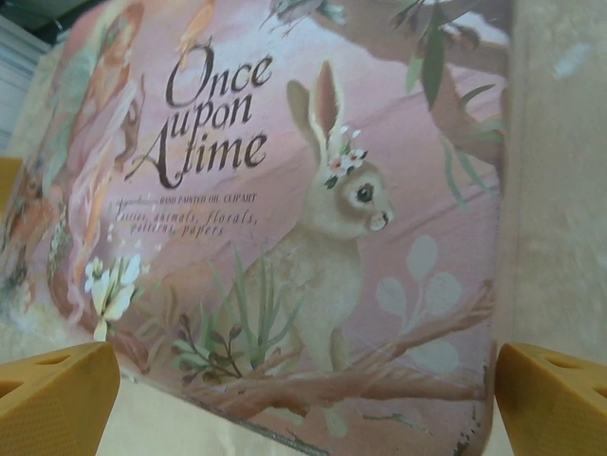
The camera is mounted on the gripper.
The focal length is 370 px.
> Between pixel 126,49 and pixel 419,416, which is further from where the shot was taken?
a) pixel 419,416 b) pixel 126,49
b
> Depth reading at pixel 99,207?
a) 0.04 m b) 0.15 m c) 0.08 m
b
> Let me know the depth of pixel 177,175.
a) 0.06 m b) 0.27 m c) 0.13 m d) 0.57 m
c
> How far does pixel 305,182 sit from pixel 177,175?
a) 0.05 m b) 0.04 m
a
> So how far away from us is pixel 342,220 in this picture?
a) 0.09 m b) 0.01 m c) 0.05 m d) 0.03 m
a
